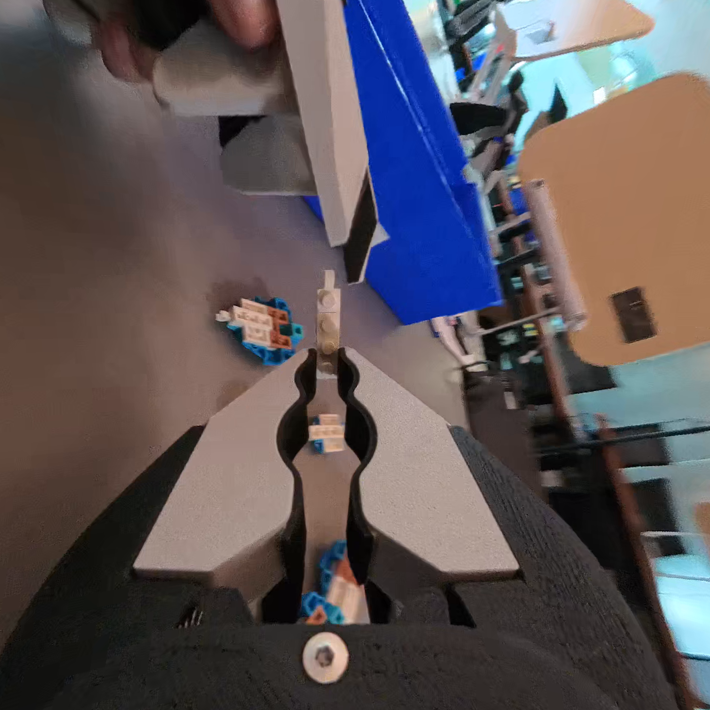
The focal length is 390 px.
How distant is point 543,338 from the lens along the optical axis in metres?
1.850

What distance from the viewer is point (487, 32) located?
14.504 ft

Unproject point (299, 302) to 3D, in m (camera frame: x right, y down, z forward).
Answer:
(-0.040, -0.035, 0.277)

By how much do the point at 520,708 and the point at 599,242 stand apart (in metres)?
0.637

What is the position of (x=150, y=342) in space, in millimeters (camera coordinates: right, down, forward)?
(-89, -5, 164)

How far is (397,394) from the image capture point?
4.25 inches

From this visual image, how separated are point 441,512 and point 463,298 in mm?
345

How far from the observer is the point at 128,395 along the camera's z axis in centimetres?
14.8

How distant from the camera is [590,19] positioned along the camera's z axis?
82.5 centimetres

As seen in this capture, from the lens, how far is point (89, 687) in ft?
0.138

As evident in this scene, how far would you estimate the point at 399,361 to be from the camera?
408 mm

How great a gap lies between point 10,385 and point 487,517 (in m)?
0.142

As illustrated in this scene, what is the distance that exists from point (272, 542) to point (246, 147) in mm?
157

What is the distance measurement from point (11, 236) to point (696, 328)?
2.288 ft

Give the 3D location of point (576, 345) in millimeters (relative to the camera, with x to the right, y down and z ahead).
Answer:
(306, -10, 571)

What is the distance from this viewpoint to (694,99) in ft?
1.822

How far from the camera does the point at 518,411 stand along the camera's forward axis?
2.177ft

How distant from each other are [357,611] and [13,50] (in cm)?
31.6
